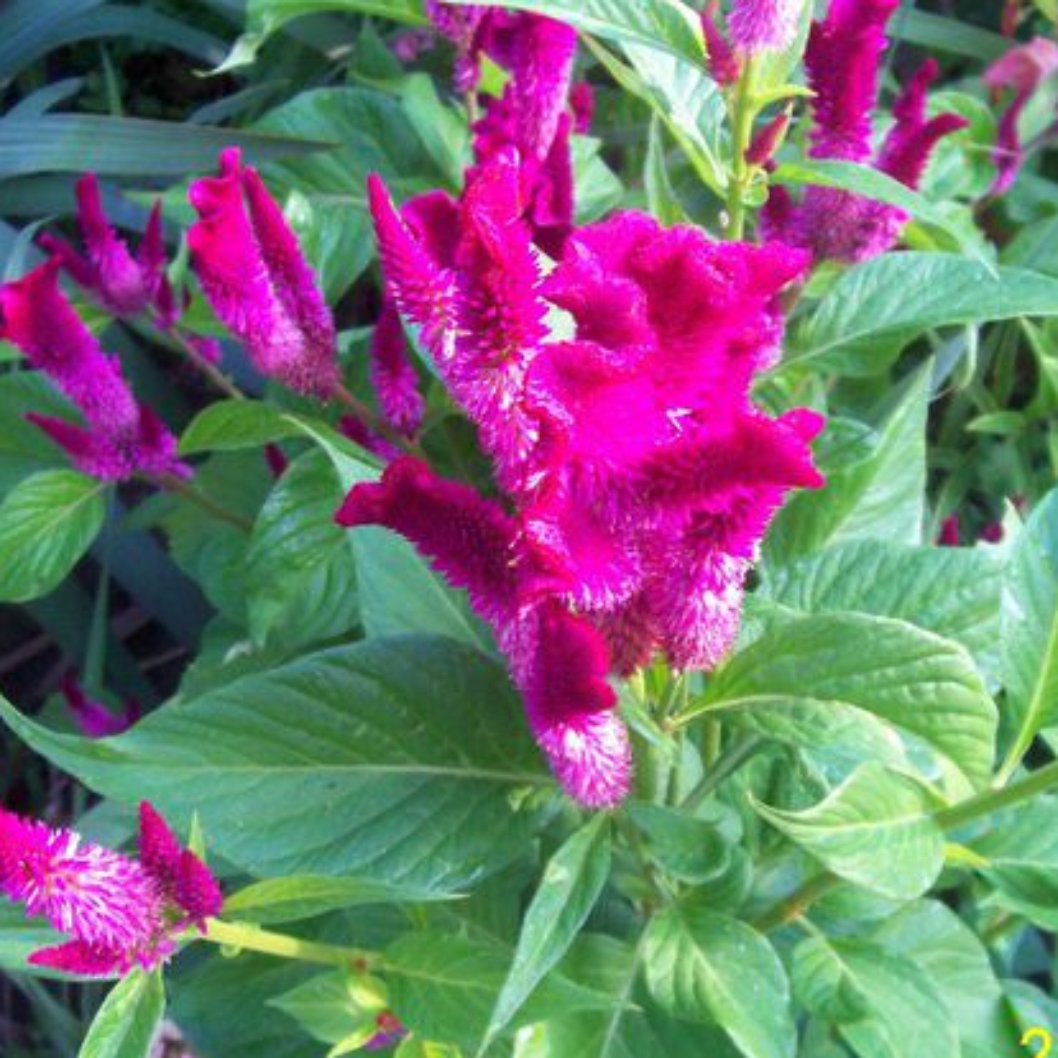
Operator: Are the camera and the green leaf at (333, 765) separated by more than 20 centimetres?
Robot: Yes
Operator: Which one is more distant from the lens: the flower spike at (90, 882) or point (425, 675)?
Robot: Point (425, 675)
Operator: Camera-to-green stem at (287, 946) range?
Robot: About 52.1 centimetres
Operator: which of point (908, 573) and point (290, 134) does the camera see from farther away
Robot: Point (290, 134)
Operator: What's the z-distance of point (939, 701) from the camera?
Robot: About 46.3 centimetres
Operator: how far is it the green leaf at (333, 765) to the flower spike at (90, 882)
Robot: About 8.0 centimetres
